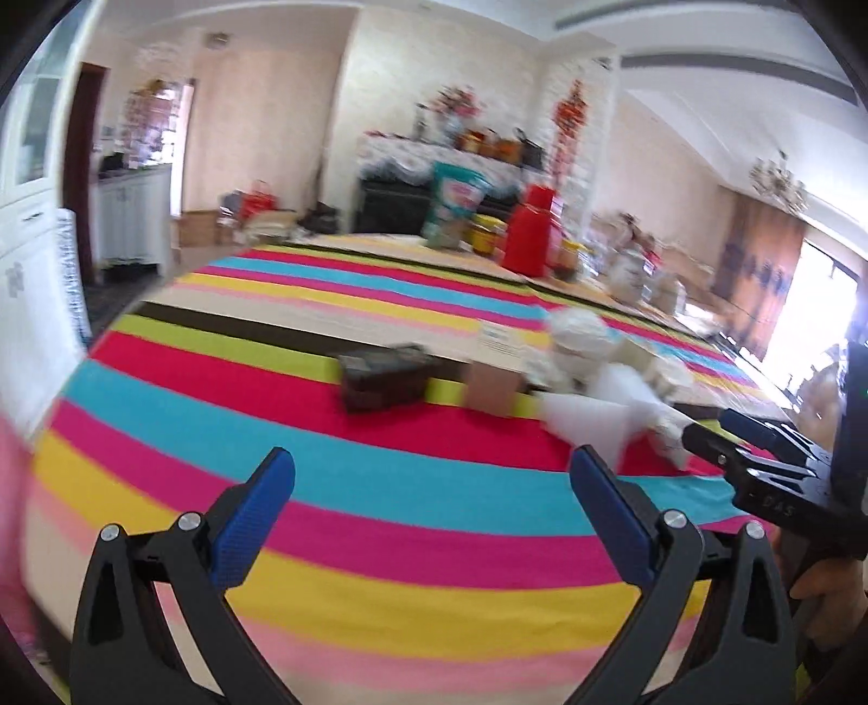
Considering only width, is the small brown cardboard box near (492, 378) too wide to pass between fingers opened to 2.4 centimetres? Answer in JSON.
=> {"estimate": true}
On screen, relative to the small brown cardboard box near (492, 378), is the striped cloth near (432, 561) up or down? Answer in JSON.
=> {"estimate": "down"}
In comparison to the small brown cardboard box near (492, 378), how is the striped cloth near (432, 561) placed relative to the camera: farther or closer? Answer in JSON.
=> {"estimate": "closer"}
